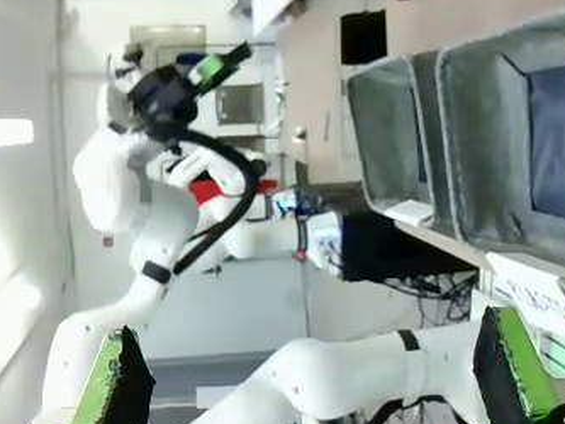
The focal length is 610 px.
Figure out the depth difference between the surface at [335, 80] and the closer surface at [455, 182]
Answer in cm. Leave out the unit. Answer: 137.4
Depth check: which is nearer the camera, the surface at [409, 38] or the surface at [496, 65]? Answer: surface at [496, 65]
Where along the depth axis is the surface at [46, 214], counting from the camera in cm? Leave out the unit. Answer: 500.0
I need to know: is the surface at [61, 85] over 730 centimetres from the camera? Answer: no
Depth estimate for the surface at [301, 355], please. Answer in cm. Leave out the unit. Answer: 93.3
